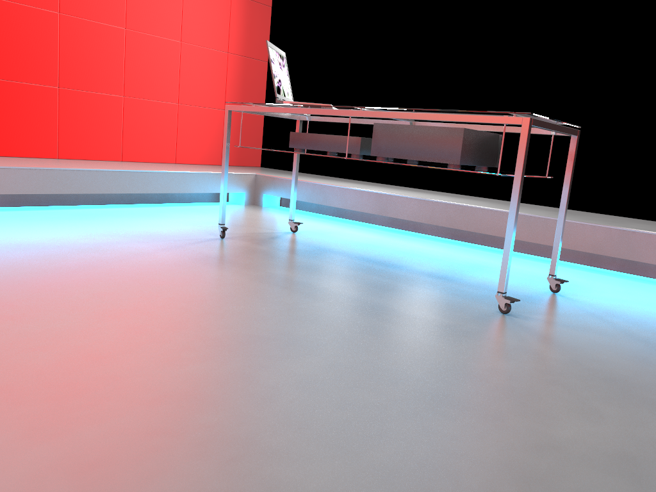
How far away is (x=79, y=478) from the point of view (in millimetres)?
852

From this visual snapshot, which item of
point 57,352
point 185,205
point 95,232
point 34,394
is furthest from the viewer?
point 185,205

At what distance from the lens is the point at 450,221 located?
3.44 m

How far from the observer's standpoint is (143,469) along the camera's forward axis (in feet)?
2.92

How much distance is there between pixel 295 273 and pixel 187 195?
223cm

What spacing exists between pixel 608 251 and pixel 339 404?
2.23 m

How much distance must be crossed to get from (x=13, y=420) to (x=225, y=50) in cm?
454

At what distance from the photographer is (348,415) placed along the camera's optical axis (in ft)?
3.72

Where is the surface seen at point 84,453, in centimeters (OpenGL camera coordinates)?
(-39, -34, -92)

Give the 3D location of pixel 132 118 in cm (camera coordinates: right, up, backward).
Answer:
(-154, 100, -448)

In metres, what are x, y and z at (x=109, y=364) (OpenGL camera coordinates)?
(-0.49, -0.26, -1.27)

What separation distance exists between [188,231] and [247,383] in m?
1.95

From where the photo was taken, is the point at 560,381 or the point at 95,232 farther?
the point at 95,232

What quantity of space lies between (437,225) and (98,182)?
2.16 metres

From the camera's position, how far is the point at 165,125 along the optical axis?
4715 mm

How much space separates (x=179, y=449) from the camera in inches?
37.6

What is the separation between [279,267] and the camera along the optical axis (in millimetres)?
2398

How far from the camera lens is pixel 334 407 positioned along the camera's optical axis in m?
1.16

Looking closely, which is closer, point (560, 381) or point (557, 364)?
point (560, 381)

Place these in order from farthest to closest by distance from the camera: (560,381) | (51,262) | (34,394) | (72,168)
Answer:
(72,168) → (51,262) → (560,381) → (34,394)

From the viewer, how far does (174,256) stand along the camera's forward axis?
2.42 meters

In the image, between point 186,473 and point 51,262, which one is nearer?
point 186,473

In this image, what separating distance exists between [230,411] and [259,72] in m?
4.73
